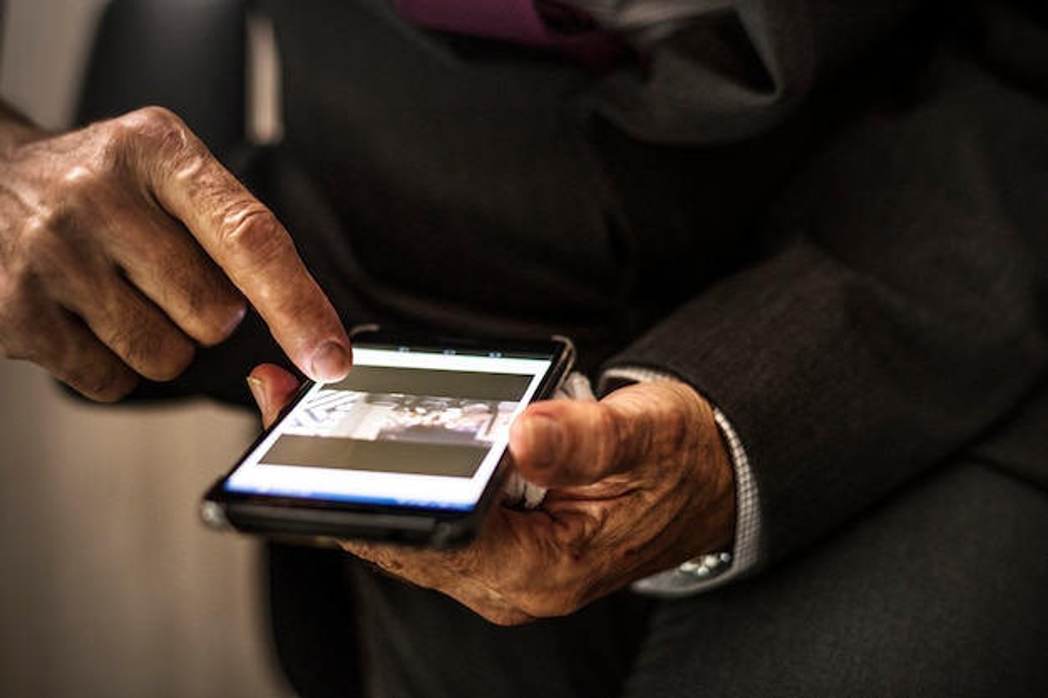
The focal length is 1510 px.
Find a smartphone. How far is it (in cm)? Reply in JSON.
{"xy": [390, 442], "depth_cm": 47.9}
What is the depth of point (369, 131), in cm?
60.8
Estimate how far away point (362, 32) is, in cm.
61.2
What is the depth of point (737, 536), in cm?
55.4
